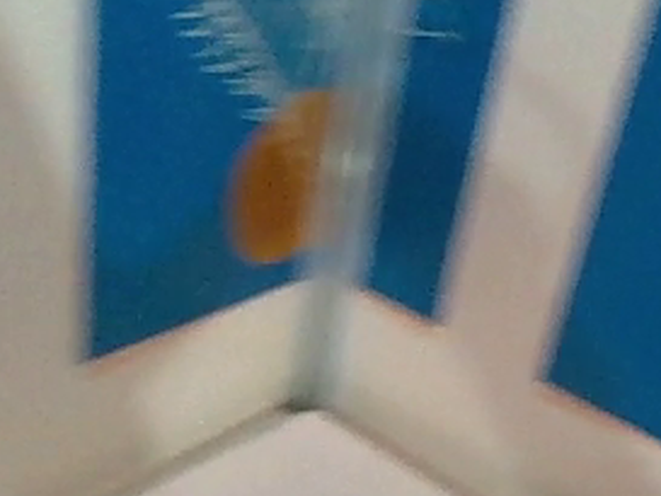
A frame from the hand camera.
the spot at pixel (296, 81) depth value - 82.7 cm.
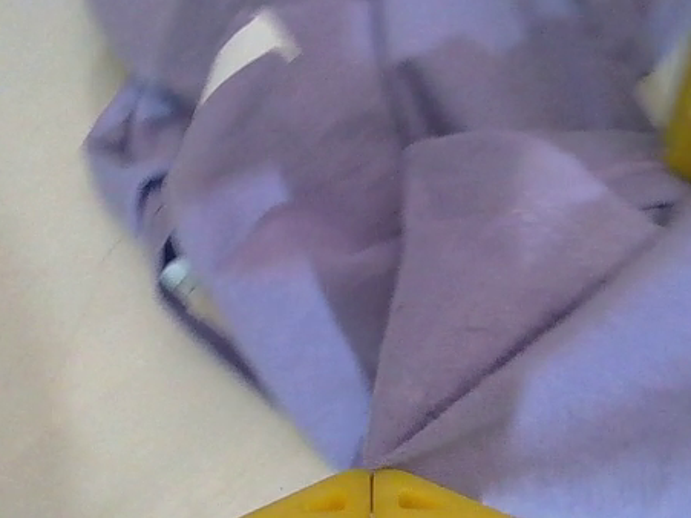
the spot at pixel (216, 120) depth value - 17.5 cm.
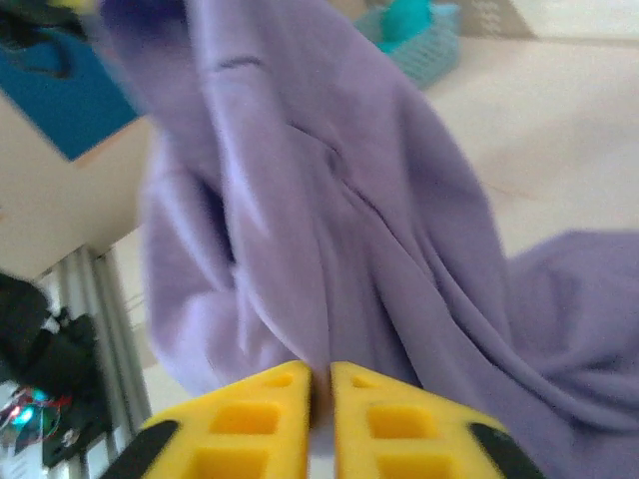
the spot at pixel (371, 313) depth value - 13.2 cm.
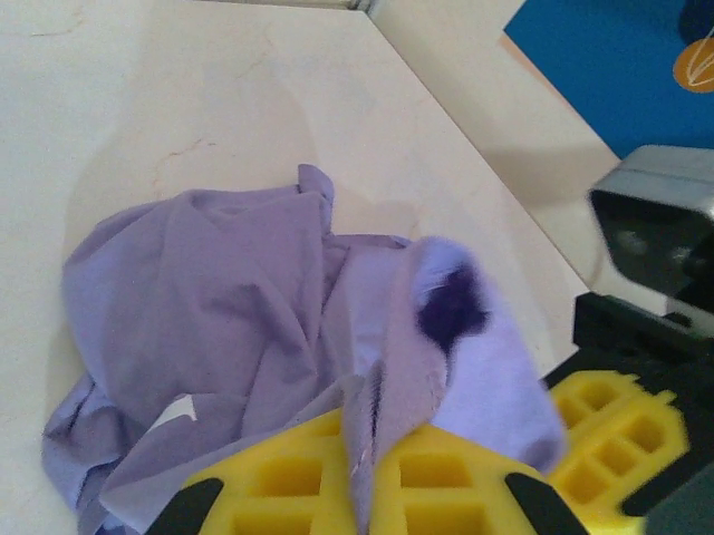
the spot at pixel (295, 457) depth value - 7.2 cm.
